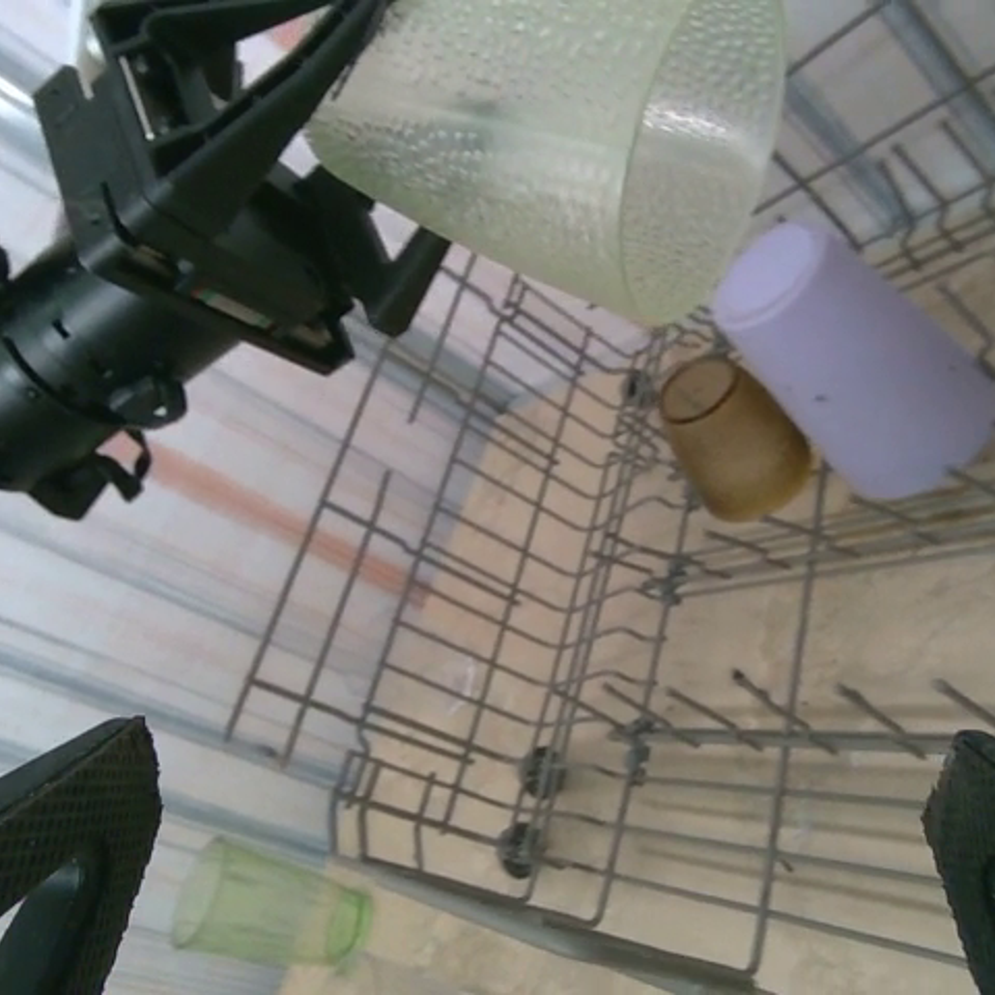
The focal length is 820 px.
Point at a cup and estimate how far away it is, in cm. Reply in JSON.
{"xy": [577, 139], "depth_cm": 16.9}
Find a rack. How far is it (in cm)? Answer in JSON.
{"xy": [622, 782], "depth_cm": 52.9}
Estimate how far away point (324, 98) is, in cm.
20.3
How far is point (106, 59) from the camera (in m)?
0.20
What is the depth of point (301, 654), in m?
0.88
